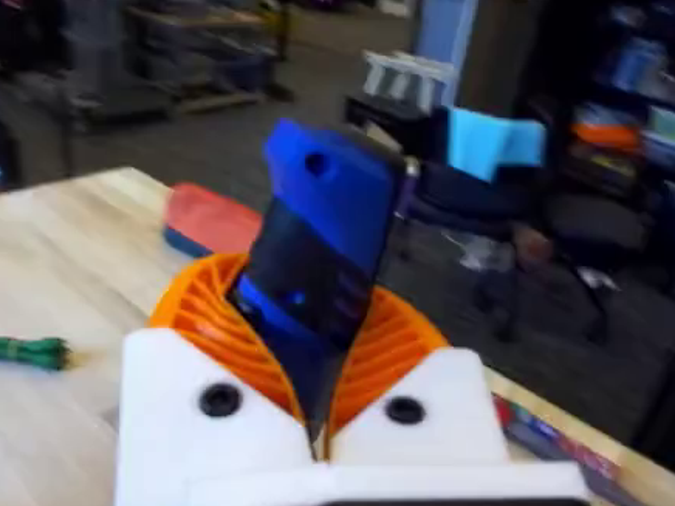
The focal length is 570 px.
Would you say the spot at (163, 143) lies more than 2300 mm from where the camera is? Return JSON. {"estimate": true}
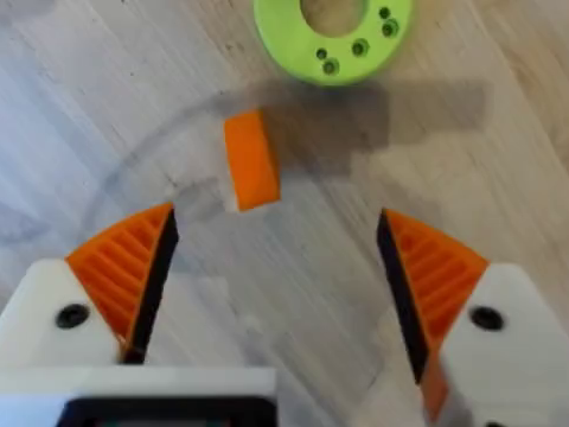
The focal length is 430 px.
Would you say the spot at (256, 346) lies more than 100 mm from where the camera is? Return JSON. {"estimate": true}
